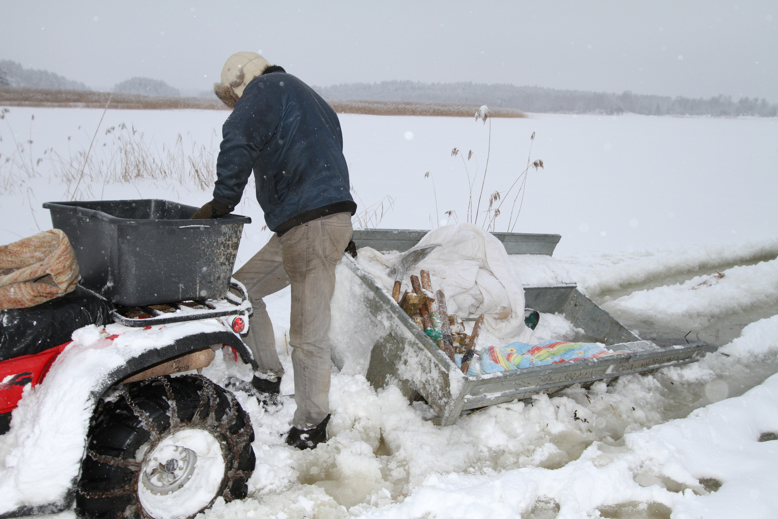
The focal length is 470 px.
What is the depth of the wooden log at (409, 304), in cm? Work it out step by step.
Endpoints: (416, 293), (405, 312)
True size ≈ 14.6 cm
Size in the image = √((416 − 405)² + (312 − 293)²) = 22 px
Depth = focal length × true size ÷ size in the image = 470 × 14.6 ÷ 22 = 311.9 cm
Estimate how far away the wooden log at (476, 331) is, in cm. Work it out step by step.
Endpoints: (481, 314), (470, 349)
True size ≈ 25.7 cm
Size in the image = √((481 − 470)² + (349 − 314)²) = 37 px
Depth = focal length × true size ÷ size in the image = 470 × 25.7 ÷ 37 = 326.5 cm
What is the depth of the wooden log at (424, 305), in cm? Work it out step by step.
Endpoints: (413, 275), (428, 328)
True size ≈ 37.8 cm
Size in the image = √((428 − 413)² + (328 − 275)²) = 55 px
Depth = focal length × true size ÷ size in the image = 470 × 37.8 ÷ 55 = 323.0 cm
